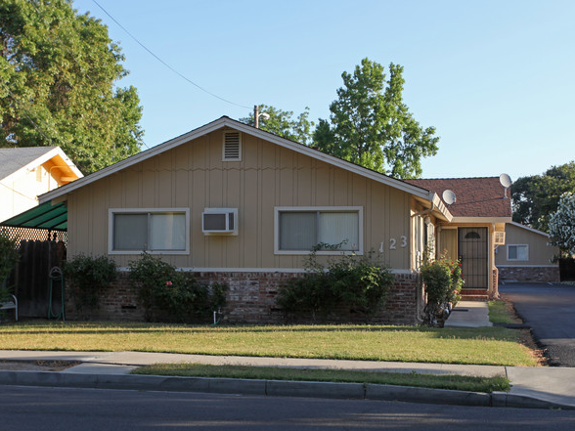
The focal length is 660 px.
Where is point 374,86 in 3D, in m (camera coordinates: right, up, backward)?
(5.23, 7.80, -40.22)

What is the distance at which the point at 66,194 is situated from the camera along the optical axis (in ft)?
52.7

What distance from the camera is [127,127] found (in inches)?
1607

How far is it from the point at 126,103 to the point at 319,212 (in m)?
28.5

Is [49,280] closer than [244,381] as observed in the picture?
No

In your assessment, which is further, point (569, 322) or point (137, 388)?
point (569, 322)

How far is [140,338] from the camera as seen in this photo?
12.4 metres

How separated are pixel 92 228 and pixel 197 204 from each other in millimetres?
2666

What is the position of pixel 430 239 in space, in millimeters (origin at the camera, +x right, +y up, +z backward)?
(4235, -723, -19682)

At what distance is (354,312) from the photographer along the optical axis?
1485 centimetres

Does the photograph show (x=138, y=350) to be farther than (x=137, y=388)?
Yes

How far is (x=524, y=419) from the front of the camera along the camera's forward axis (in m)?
7.09

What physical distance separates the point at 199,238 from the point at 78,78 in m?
23.2

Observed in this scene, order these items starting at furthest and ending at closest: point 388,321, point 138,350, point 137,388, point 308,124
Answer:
point 308,124 > point 388,321 > point 138,350 > point 137,388

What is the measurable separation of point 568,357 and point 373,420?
497 centimetres

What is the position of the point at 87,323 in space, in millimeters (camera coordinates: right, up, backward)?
(-4504, -2423, -14950)

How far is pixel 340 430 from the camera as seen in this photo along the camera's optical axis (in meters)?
6.55

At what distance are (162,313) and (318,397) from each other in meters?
7.93

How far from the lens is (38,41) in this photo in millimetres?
33801

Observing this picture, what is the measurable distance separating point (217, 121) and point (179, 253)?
3.20 metres

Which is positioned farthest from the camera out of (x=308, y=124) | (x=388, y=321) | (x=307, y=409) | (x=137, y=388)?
(x=308, y=124)

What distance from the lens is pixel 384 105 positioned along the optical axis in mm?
40348

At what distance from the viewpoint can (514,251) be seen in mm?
41866
